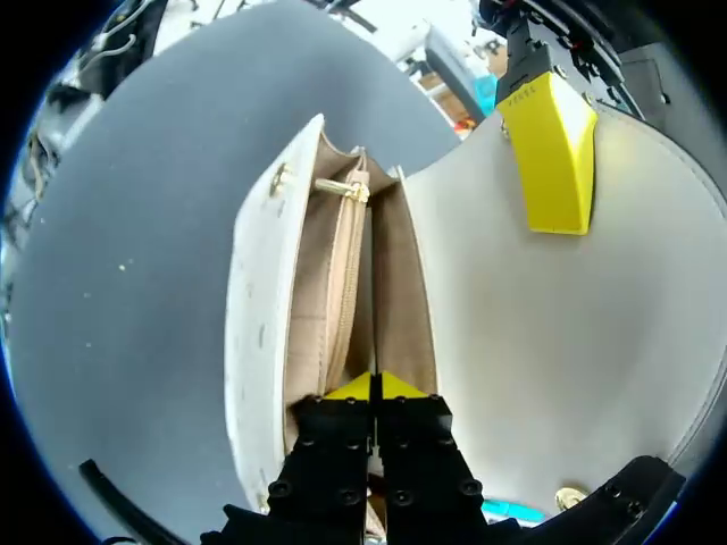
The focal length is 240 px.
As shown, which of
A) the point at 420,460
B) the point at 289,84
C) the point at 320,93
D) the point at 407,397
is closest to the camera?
the point at 420,460

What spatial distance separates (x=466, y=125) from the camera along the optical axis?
2256mm

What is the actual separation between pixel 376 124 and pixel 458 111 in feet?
8.71

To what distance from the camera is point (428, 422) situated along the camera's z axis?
6.9cm

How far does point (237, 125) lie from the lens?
0.613 ft

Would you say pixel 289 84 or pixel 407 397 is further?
pixel 289 84

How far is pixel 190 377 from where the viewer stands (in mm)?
147

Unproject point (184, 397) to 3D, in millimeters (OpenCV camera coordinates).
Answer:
(-162, 98, 139)

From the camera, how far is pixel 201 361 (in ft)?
0.52

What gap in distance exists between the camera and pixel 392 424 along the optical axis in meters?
0.07

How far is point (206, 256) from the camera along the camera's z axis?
6.69 inches

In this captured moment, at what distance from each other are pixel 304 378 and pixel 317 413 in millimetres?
17

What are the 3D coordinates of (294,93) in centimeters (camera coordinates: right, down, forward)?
(-10.8, -25.2, 23.5)

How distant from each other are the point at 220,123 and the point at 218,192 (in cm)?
8.6

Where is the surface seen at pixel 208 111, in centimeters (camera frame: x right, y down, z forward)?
(-17.7, -18.1, 16.0)

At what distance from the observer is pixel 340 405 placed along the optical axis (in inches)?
3.07

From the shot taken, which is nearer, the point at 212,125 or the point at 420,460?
the point at 420,460

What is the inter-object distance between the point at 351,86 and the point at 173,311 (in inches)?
16.19

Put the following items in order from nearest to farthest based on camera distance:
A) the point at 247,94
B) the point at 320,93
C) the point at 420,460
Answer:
the point at 420,460 < the point at 247,94 < the point at 320,93

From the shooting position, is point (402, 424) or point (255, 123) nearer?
point (402, 424)

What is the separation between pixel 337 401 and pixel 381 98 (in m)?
0.48

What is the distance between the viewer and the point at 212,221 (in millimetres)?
175

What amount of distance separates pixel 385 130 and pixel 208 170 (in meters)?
0.30
